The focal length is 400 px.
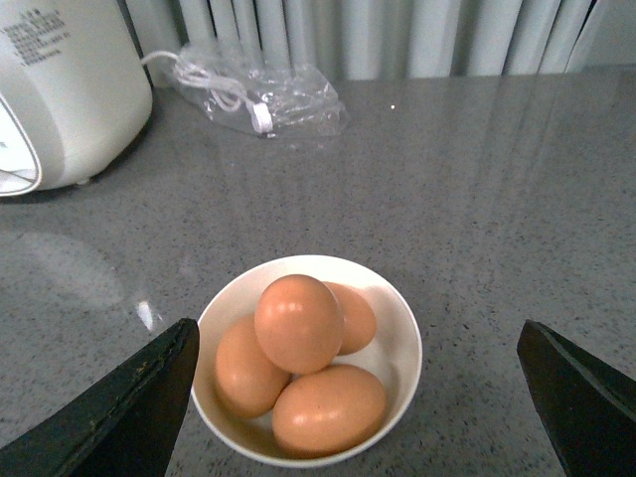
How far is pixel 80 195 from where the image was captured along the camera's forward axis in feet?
1.243

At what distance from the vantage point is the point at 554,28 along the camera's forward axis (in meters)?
0.496

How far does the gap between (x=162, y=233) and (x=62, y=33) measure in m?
0.174

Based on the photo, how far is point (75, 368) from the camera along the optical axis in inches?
9.66

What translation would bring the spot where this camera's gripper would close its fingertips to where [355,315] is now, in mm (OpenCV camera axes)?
(12, 17, 118)

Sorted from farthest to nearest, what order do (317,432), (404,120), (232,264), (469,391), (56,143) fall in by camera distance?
(404,120) > (56,143) > (232,264) > (469,391) > (317,432)

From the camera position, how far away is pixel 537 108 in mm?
461

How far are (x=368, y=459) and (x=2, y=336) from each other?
9.94 inches

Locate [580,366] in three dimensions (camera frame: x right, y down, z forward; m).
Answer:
(0.054, 0.025, 0.080)

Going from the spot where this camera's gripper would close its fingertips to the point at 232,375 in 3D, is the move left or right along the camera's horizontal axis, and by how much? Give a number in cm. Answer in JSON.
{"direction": "left", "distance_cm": 5.1}

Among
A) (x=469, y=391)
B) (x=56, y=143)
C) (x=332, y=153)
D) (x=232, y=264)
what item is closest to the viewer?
(x=469, y=391)

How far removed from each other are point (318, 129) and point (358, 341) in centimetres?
28.1

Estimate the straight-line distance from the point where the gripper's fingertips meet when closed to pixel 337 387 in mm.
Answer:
93

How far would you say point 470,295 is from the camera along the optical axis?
0.270 metres

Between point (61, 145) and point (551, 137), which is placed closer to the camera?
point (61, 145)

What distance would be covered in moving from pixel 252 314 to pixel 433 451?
118 mm

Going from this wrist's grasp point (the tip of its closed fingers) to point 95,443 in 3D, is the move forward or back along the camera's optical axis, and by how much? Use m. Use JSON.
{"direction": "back", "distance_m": 0.038}

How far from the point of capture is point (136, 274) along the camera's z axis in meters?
0.300

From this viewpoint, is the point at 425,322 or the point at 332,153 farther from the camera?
the point at 332,153

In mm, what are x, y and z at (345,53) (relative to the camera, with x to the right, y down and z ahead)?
(36, -261, 539)

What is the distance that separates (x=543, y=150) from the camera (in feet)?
1.300

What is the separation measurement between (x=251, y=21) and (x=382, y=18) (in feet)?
0.548

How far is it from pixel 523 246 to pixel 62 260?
1.191ft

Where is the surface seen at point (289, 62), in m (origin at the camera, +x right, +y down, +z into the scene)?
(-0.039, -0.244, 0.530)

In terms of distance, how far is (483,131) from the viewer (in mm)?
431

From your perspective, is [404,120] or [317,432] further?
[404,120]

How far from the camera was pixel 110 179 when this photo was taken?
0.396m
